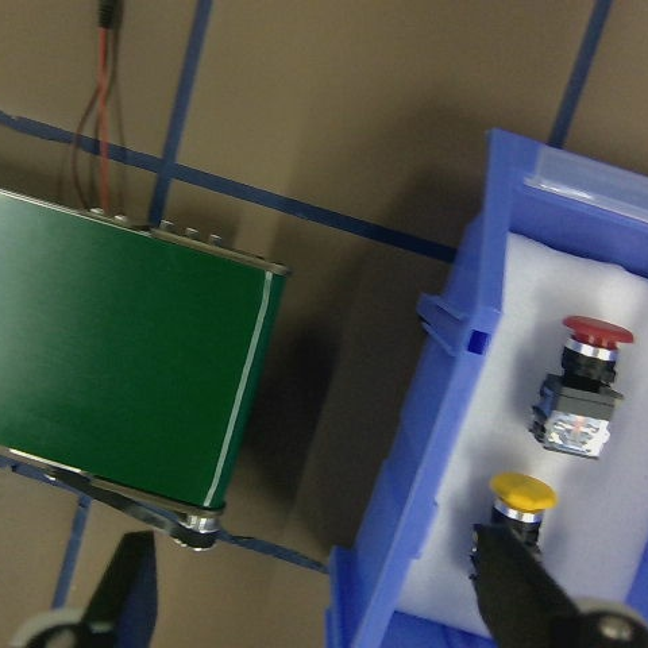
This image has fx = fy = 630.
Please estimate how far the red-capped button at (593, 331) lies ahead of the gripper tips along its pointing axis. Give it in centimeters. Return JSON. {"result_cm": 20.3}
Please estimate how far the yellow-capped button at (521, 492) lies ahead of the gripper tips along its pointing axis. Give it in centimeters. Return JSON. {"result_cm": 21.5}
